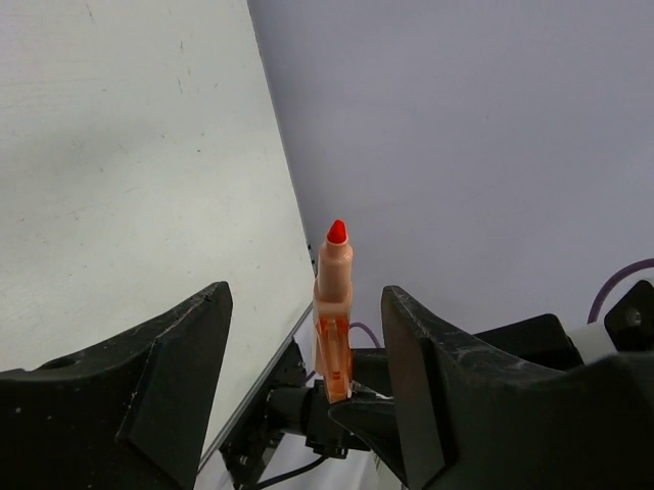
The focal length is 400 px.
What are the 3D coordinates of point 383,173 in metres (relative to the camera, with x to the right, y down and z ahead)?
(0.103, -0.121, 0.642)

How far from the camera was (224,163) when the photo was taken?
486 millimetres

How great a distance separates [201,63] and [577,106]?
0.472 m

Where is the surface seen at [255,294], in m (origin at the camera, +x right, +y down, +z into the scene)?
(-0.085, 0.061, 0.538)

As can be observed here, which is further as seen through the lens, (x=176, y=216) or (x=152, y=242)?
(x=176, y=216)

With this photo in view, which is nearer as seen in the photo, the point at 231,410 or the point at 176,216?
the point at 176,216

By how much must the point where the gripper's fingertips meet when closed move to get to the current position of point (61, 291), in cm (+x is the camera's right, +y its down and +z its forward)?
(-18.9, 1.5, 15.1)

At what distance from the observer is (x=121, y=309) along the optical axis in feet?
1.137

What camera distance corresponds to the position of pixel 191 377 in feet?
0.335

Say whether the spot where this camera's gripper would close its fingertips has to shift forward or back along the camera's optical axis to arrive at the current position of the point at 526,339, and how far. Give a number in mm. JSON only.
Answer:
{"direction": "forward", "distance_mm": 59}

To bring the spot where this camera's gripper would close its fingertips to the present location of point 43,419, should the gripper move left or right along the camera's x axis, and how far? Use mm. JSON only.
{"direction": "left", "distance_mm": 31}

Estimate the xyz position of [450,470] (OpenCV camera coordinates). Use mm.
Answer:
(24, 40, 72)

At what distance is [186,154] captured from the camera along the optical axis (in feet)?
1.398

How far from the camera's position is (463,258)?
66.1 centimetres

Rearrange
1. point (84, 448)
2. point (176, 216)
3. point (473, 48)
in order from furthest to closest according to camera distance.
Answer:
point (473, 48) > point (176, 216) > point (84, 448)

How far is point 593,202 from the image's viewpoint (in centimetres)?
55.6

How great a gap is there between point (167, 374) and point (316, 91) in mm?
598

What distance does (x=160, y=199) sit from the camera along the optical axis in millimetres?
392

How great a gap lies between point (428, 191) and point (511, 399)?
61.3 centimetres

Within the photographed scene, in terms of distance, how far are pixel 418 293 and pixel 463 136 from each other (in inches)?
11.13

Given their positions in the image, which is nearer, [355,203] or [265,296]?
[265,296]

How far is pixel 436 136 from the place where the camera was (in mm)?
589

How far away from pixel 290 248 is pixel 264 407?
23.6 centimetres

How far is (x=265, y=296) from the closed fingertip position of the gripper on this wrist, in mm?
419

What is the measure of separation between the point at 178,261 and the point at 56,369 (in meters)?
0.355

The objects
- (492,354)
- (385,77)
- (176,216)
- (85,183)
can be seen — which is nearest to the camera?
(492,354)

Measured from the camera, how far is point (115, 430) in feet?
0.216
